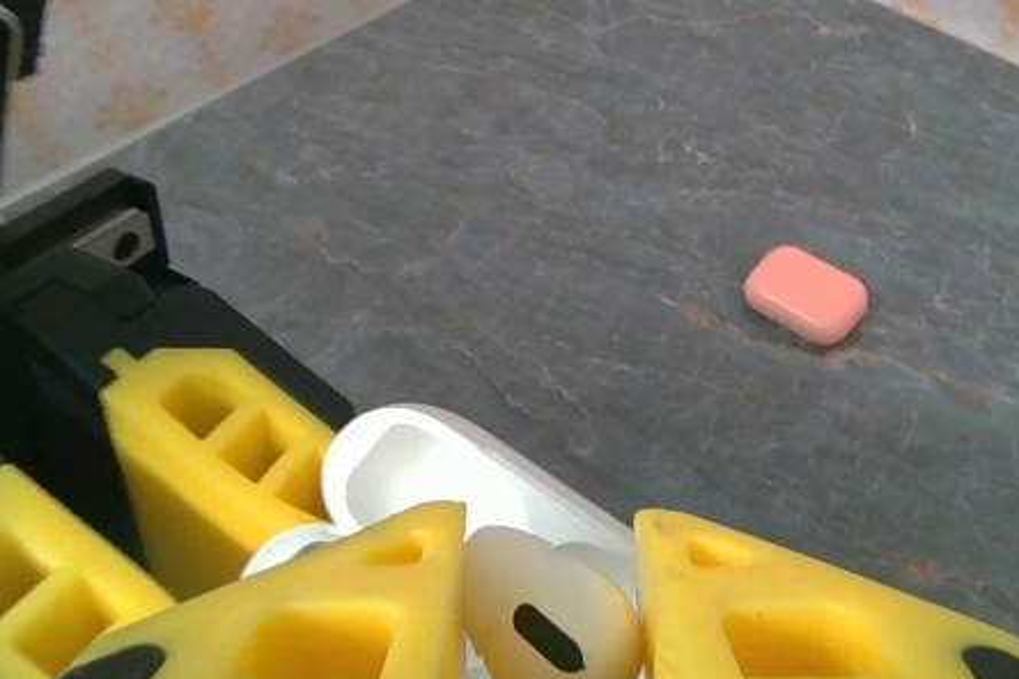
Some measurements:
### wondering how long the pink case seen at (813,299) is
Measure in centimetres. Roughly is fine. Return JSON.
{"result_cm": 6}

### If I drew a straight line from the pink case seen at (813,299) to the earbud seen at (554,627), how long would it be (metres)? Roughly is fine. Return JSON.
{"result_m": 0.40}

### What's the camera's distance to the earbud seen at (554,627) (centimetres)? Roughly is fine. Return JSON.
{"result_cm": 8}

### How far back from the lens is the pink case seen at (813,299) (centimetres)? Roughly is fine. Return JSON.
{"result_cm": 46}

